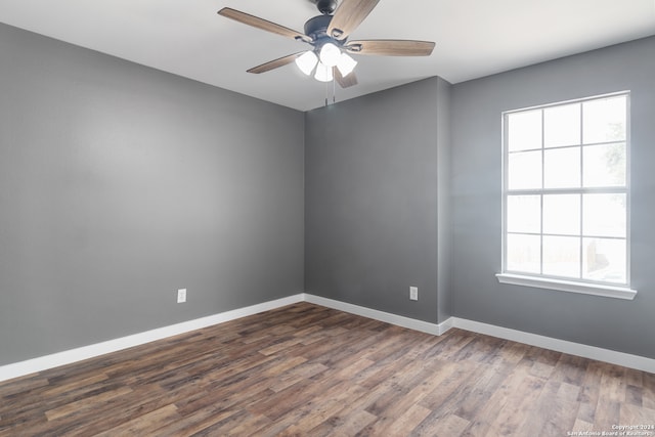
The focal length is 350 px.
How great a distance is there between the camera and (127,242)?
3.03 m

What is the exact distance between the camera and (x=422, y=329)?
3441 millimetres

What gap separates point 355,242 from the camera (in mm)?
4059

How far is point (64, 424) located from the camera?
6.41 feet

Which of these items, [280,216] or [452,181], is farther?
[280,216]

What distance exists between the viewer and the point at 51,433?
6.15 feet

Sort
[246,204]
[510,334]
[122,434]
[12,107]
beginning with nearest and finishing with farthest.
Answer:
1. [122,434]
2. [12,107]
3. [510,334]
4. [246,204]

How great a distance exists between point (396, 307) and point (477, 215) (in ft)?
4.07

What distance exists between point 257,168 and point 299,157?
710 mm

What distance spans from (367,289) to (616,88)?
2806mm

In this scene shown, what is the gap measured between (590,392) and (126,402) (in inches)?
117

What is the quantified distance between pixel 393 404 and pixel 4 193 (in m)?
3.00

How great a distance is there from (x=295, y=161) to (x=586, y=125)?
302 cm

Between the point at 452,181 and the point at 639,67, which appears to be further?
the point at 452,181

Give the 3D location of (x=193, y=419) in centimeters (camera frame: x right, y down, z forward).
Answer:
(-77, 115, 201)

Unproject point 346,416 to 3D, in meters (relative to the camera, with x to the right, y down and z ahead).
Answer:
(0.11, 1.16, 2.05)

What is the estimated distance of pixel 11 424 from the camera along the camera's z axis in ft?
6.40

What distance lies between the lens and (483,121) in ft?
11.0

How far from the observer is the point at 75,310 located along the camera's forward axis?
2752 millimetres

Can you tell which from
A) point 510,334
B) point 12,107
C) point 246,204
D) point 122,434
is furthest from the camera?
point 246,204

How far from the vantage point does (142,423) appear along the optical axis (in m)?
1.96

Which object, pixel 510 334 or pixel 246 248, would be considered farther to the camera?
pixel 246 248

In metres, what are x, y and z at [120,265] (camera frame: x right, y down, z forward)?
(-1.77, 0.40, 2.99)
